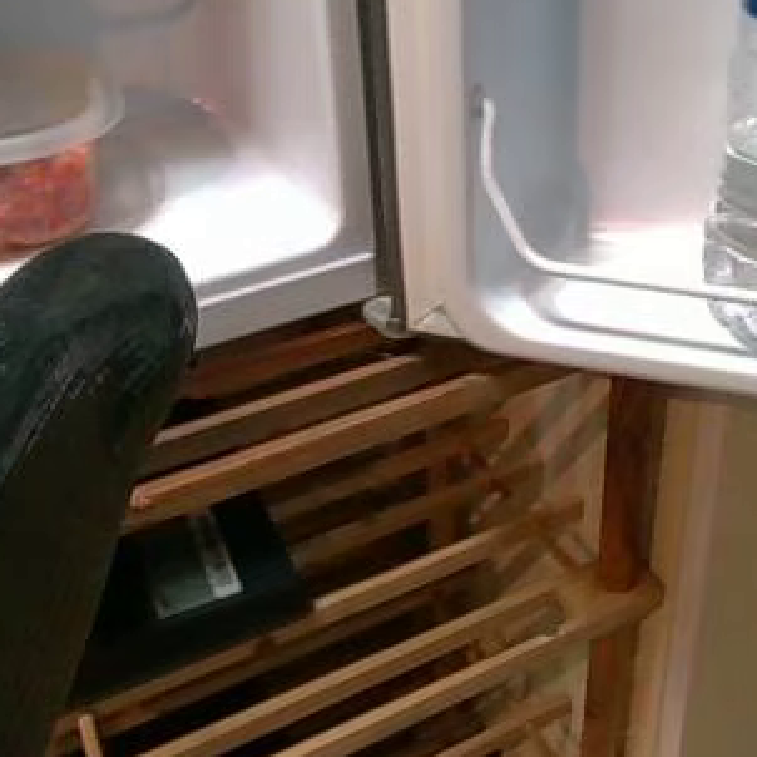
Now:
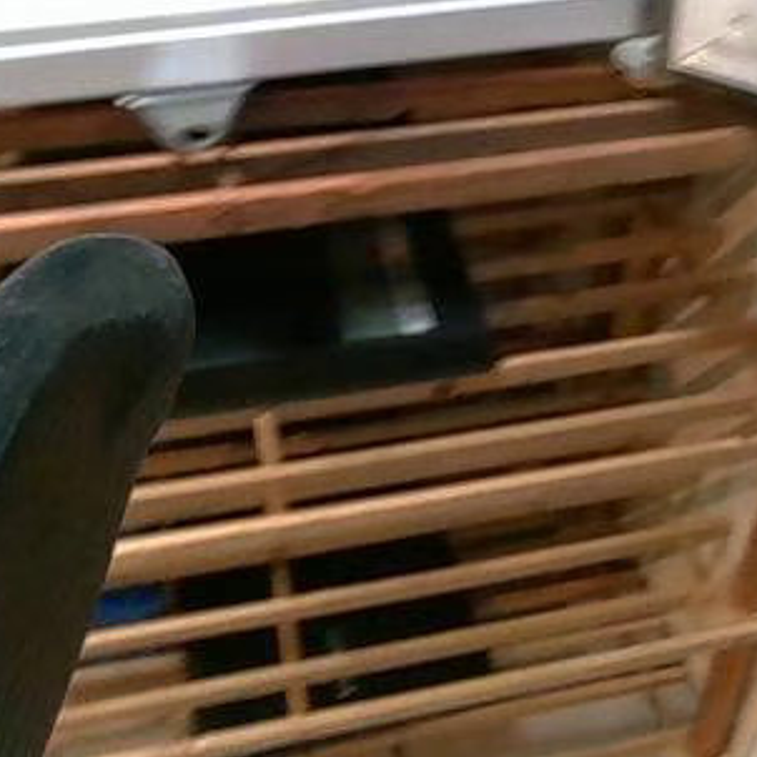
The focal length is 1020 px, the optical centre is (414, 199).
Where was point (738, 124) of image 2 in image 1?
[468, 372]
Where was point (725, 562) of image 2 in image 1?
[571, 741]
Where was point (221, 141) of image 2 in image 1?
hidden
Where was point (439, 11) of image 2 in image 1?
hidden
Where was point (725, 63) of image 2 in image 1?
[447, 325]
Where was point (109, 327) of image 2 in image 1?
on the gripper
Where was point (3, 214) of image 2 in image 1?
out of view
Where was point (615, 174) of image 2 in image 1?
[375, 436]
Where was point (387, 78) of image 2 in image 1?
hidden
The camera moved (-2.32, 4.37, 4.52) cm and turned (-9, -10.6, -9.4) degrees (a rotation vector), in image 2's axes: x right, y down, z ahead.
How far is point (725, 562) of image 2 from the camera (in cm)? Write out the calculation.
In image 1: (571, 741)
Lens distortion: small
Corrected for the turn = (571, 741) rotated by (9, 10.6, 9.4) degrees = (676, 598)
Disparity in x = 676 - 725 = -49 px
Pixels from centre = 676 - 414 = 262 px
Depth = (focal length * move right - pixels from centre * move ahead) / disparity = (1020 * (-2.32) - 262 * 4.52) / (-49) = (-2366.4 - 1184.24) / (-49) = -3550.64 / (-49) = 72.5 cm
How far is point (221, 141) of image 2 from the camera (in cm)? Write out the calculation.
In image 1: hidden, so can't triangulate
Estimated depth ≈ 39.7 cm
